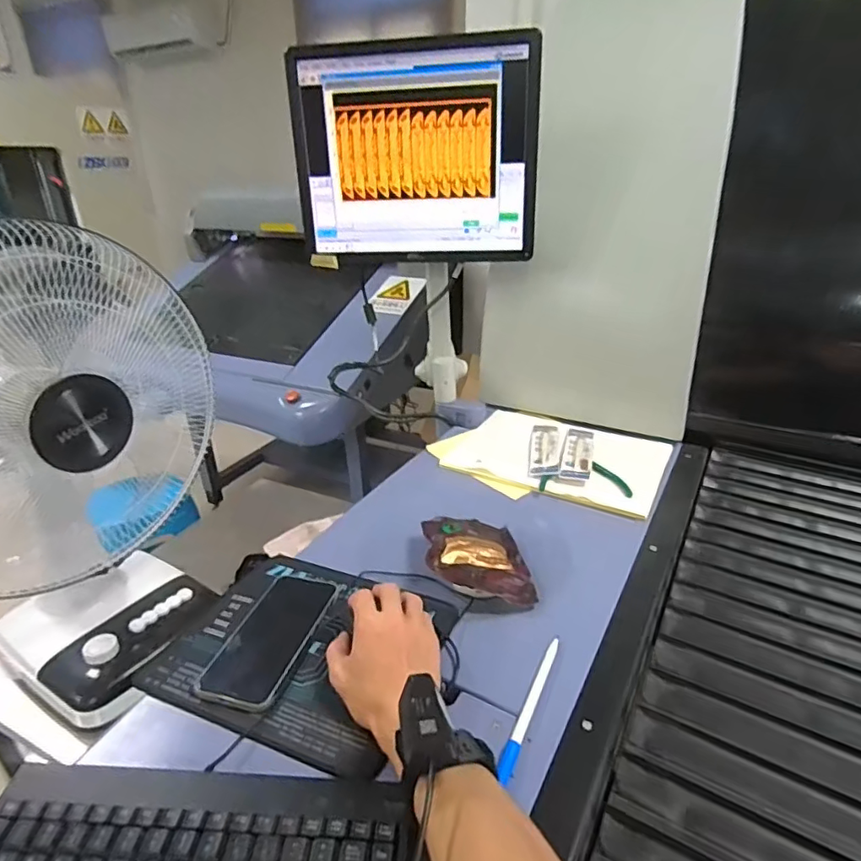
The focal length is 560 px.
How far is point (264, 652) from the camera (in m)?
0.55
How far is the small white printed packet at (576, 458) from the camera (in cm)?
87.5
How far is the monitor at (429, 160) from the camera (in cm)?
84.9
